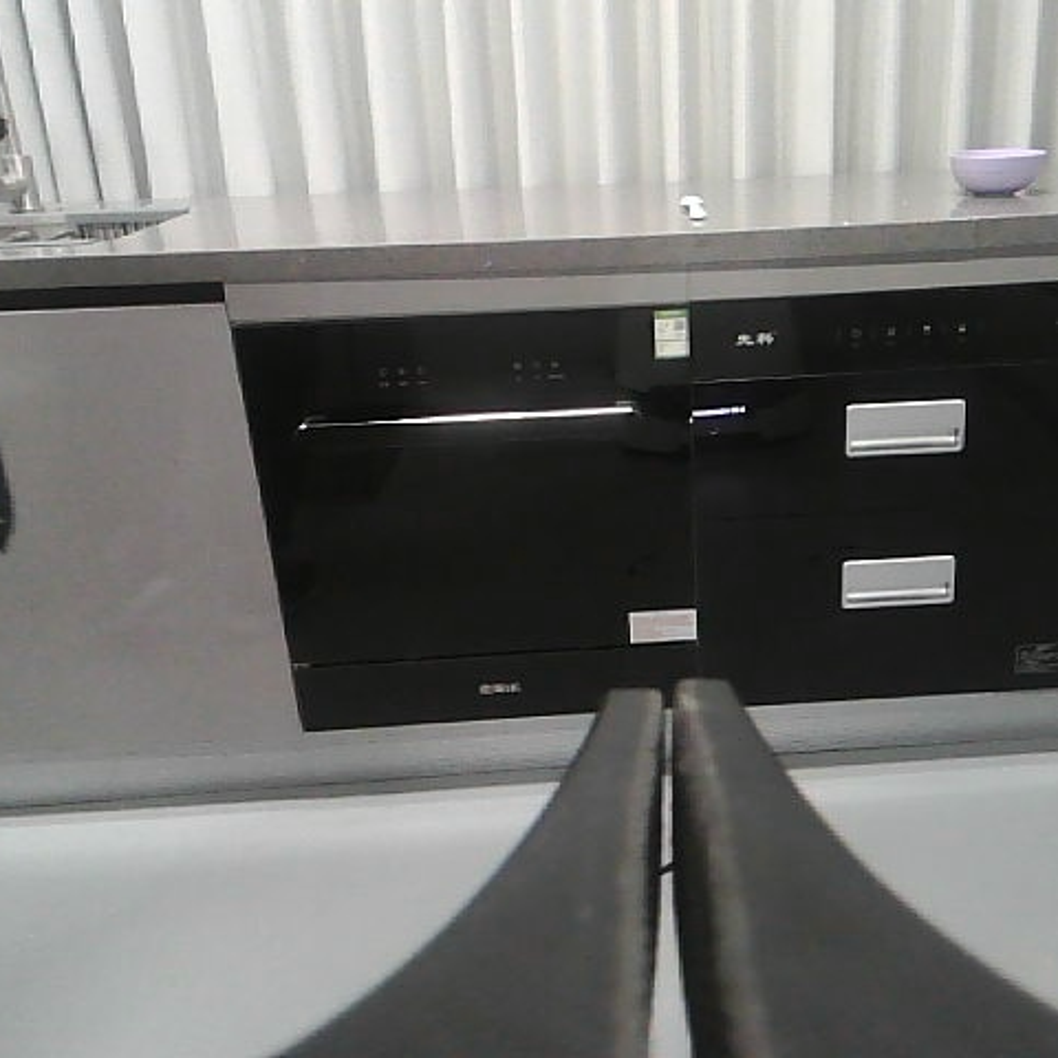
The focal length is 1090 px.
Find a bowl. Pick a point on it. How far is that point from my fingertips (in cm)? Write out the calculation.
Where the fingertips would meet: pixel (664, 752), depth ≈ 12.0 cm
Bowl: pixel (990, 170), depth ≈ 151.0 cm
Ahead = object depth − fingertip depth = 151.0 − 12.0 = 139.0 cm
Right of the fingertips ≈ 45.3 cm
Down from the fingertips ≈ -45.8 cm
Distance = √(ahead² + right² + down²) = √(139.0² + 45.3² + (-45.8)²) = 153.2 cm
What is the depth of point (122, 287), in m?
1.34
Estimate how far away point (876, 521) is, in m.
1.53
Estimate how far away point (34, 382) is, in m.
1.37
